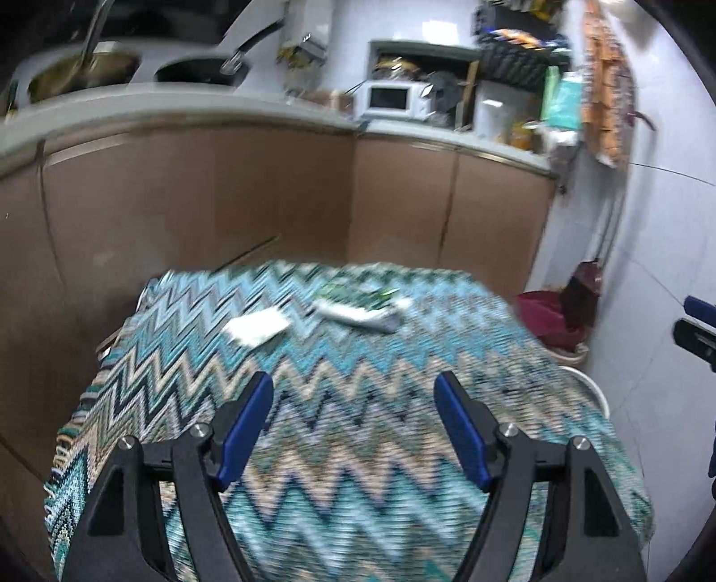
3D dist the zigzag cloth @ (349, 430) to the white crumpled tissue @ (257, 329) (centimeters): 16
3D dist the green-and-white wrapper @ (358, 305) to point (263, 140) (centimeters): 49
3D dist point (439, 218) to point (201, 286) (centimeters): 103
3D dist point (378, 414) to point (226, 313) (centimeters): 24
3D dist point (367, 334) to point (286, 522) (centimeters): 24
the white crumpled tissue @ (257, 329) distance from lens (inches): 12
